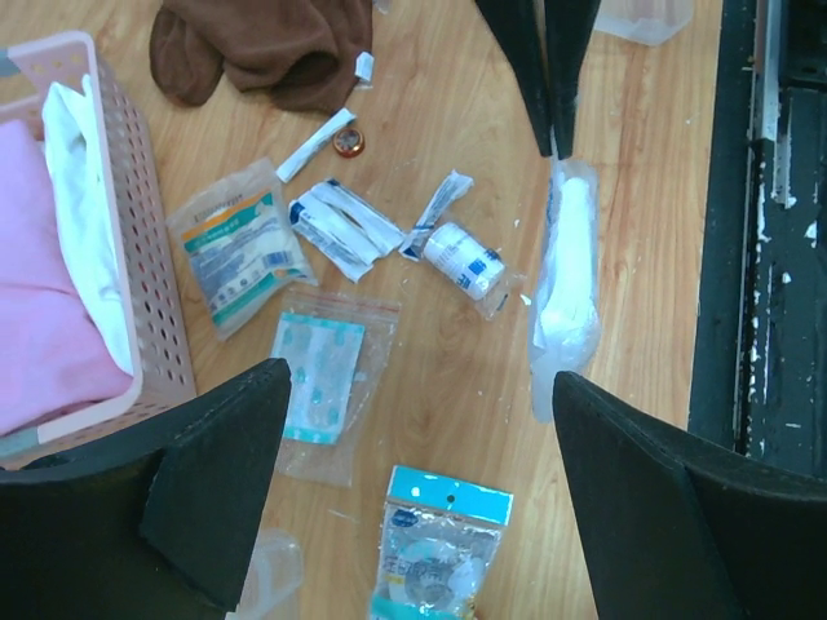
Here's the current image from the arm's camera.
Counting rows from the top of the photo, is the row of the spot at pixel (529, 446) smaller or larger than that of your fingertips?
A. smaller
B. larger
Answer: B. larger
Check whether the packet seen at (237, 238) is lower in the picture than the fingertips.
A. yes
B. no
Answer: B. no
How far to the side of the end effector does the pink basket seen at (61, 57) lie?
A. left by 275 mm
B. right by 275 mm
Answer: A. left by 275 mm
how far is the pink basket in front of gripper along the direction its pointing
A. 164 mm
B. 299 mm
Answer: B. 299 mm
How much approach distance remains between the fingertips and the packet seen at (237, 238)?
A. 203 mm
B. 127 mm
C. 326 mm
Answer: A. 203 mm
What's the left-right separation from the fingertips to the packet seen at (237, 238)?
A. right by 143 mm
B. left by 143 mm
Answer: B. left by 143 mm
